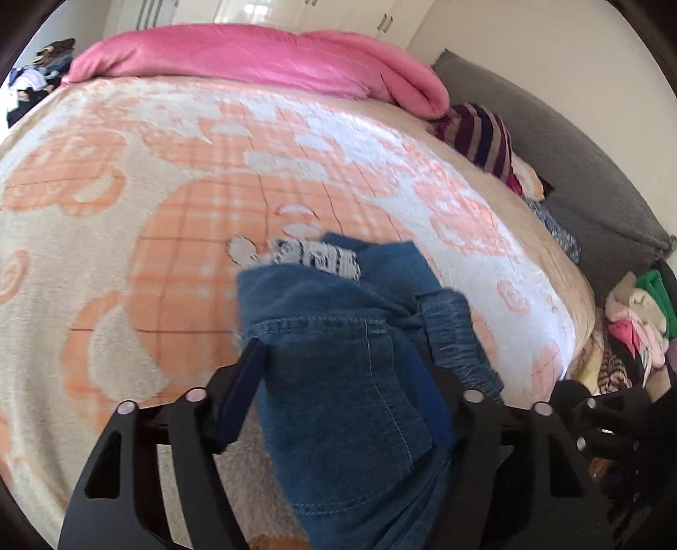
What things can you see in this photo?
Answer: Denim garment, patterned blanket, pink bedding, striped cloth, clothes piles, cabinets, black gripper
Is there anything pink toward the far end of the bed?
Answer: Yes, a pink rolled-up cover
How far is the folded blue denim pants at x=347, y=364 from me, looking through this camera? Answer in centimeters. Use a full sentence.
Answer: The camera is separated from the folded blue denim pants at x=347, y=364 by 12.3 cm.
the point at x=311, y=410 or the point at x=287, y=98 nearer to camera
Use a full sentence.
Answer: Comparing the point at x=311, y=410 and the point at x=287, y=98, the smaller distance from the camera belongs to the point at x=311, y=410.
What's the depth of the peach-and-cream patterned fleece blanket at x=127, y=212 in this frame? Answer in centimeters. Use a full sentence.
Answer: The peach-and-cream patterned fleece blanket at x=127, y=212 has a depth from the camera of 16.6 cm.
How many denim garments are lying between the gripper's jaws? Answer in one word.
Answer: One
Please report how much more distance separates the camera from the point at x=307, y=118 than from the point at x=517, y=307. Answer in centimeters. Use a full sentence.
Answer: Relative to the camera, the point at x=307, y=118 is deeper than the point at x=517, y=307 by 13.5 cm.
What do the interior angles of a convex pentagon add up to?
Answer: The interior angles of a convex pentagon add up to 540 degrees.
